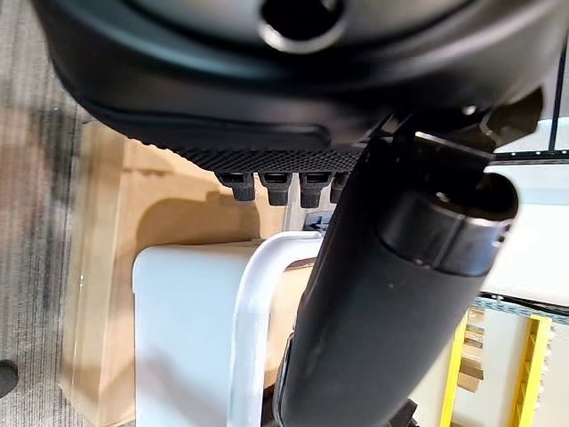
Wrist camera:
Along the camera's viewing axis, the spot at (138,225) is 417 millimetres out.
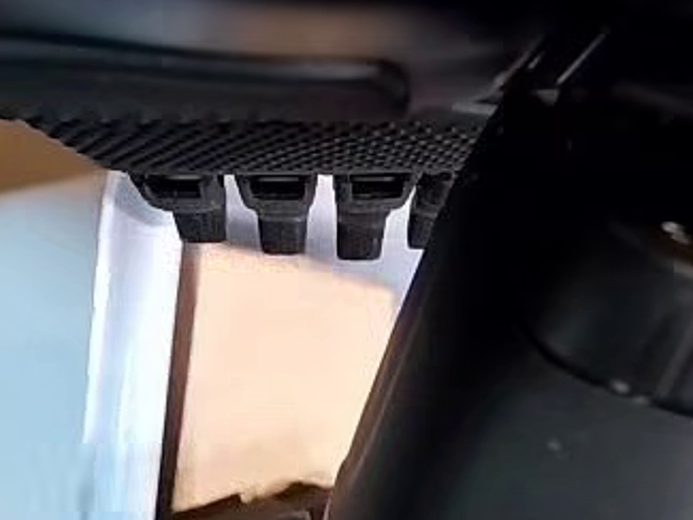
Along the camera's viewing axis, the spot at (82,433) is 270 millimetres out.
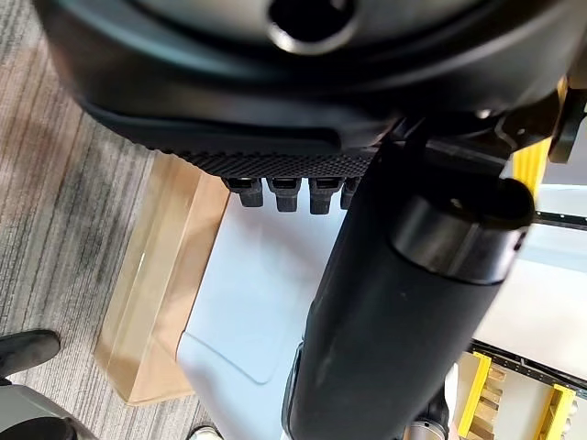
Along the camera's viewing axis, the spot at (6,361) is 412 millimetres out.
